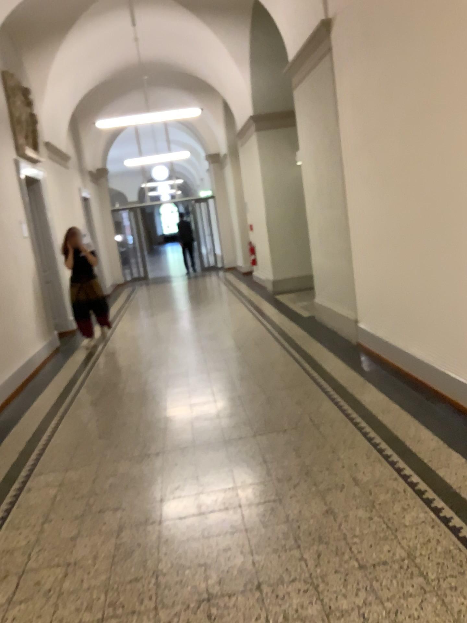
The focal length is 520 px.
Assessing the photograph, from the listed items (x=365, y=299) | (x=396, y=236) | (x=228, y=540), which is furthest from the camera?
(x=365, y=299)

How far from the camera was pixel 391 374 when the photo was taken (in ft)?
13.9

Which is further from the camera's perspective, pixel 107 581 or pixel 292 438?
pixel 292 438

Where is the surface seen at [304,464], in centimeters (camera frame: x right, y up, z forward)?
(39, -87, 294)

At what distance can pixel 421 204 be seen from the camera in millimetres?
3482

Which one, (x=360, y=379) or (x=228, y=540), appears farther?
(x=360, y=379)

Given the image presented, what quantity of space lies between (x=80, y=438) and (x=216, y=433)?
40.5 inches

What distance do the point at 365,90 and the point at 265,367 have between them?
2493 mm

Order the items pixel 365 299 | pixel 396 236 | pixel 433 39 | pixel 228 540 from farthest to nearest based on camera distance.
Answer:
pixel 365 299, pixel 396 236, pixel 433 39, pixel 228 540

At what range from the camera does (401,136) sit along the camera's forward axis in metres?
3.62

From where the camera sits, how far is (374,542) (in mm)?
2188

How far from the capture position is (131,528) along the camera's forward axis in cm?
254

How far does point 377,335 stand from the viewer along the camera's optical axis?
471cm

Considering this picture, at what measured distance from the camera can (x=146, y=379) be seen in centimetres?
498

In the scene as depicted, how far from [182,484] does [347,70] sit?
141 inches

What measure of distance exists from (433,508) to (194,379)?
2.74 m

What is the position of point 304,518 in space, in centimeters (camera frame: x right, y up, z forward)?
(32, -96, 242)

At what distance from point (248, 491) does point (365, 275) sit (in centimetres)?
260

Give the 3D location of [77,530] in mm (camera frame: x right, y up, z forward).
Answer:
(-772, -1088, 2586)

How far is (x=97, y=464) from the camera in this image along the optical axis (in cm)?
331

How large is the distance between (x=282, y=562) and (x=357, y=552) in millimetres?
310

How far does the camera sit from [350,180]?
15.7ft

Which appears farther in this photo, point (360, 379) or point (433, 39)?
point (360, 379)
